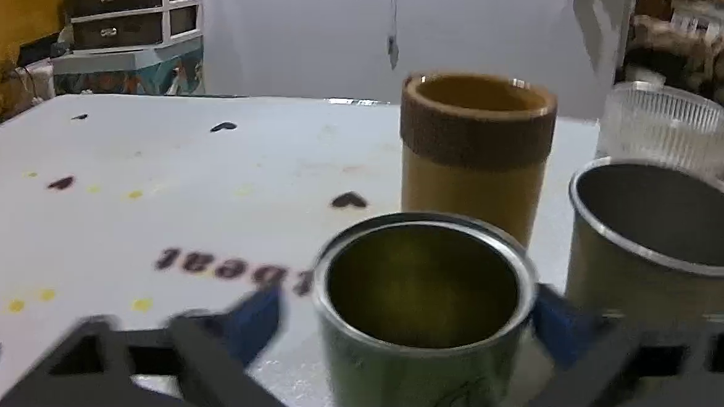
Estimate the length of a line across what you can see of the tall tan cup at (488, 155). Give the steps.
Actual span ≈ 6.7 cm
Edge pixels: (400, 135), (546, 169)
Span in pixels = sqrt((546 - 400)^2 + (169 - 135)^2) = 150 px
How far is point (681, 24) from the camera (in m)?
2.477
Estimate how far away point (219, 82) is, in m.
1.192
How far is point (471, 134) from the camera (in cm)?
18.1
